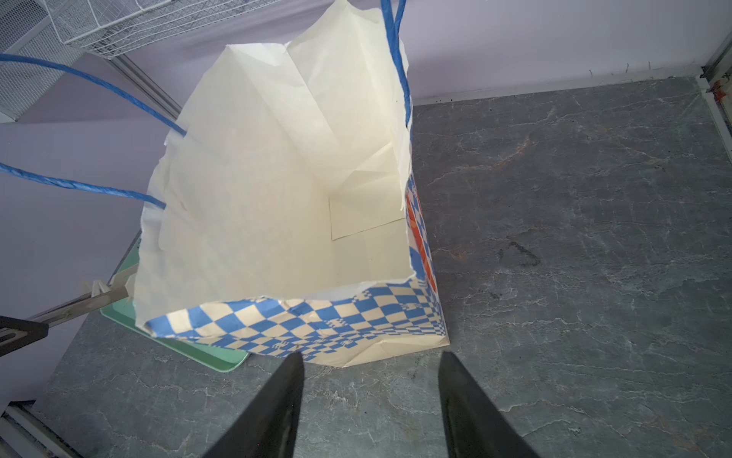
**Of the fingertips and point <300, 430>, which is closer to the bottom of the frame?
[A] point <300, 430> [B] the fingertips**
A

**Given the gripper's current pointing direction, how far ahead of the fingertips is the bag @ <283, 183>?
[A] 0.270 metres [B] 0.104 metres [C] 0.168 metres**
A

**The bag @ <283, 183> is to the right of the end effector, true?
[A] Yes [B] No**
B

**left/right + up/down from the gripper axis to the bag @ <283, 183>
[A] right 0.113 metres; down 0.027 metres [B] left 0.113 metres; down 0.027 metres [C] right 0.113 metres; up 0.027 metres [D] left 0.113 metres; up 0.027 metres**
B

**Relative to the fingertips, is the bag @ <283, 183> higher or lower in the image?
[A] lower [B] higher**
B

